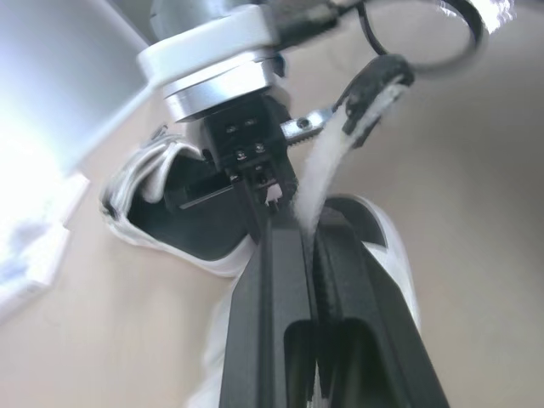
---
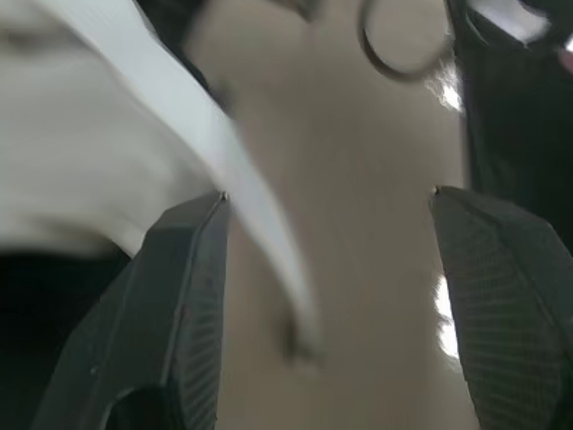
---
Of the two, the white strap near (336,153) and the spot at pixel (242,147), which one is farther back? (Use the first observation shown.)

the spot at pixel (242,147)

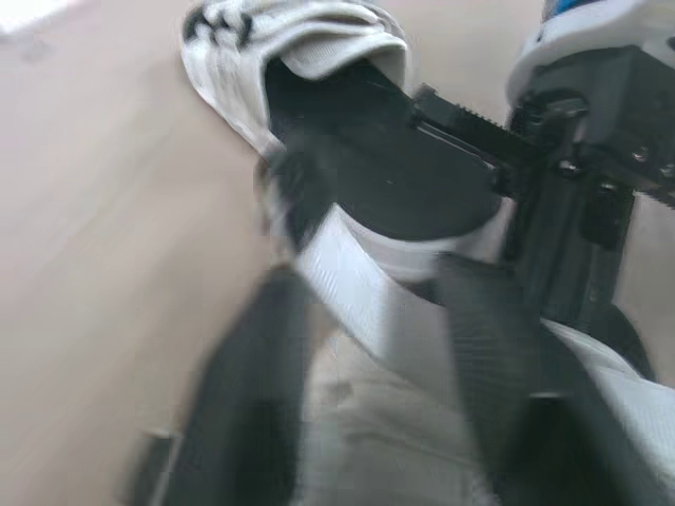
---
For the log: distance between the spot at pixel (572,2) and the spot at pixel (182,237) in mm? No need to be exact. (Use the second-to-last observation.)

Around 348 mm, point to point.

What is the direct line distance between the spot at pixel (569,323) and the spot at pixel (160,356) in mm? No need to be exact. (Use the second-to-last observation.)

It comes to 45 mm.

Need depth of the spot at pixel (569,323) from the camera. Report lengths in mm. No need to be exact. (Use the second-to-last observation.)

Looks like 62 mm.

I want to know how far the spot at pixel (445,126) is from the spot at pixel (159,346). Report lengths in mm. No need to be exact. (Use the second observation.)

It comes to 365 mm.

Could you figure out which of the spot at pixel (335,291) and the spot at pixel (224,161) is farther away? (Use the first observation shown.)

That would be the spot at pixel (224,161).

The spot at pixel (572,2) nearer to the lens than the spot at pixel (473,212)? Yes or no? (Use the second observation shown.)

No

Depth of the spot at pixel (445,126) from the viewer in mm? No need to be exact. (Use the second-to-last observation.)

That's 395 mm.

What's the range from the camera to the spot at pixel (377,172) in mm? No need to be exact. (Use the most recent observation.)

193 mm or so.

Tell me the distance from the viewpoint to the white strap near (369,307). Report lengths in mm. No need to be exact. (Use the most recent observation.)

Around 94 mm.

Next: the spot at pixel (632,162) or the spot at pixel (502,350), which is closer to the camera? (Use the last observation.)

the spot at pixel (502,350)

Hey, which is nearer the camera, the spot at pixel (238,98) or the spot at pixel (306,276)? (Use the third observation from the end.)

The spot at pixel (306,276).

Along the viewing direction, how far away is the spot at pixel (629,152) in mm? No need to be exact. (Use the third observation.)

Approximately 112 mm.

